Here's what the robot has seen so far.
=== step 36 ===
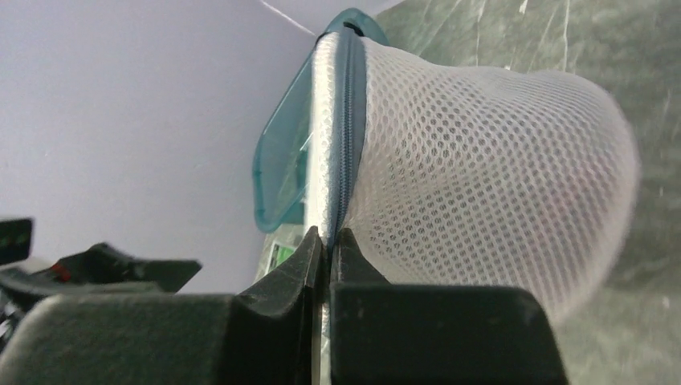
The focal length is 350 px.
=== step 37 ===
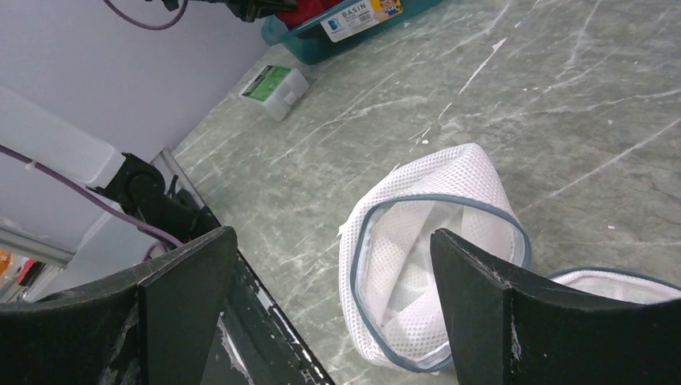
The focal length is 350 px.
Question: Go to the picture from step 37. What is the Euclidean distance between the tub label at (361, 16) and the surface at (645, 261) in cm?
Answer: 48.1 centimetres

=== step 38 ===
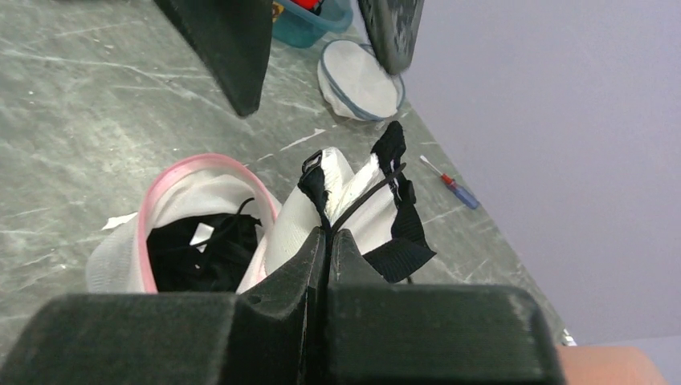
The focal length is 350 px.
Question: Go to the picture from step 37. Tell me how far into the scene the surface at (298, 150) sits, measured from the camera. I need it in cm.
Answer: 52.6 centimetres

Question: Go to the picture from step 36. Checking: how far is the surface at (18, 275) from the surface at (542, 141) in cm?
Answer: 37.6 centimetres

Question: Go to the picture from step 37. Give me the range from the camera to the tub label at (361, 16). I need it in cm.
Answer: 54.5 centimetres

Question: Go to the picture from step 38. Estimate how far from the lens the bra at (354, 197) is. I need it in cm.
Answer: 15.1 centimetres

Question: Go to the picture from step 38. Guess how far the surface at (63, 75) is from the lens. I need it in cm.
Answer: 35.1 centimetres

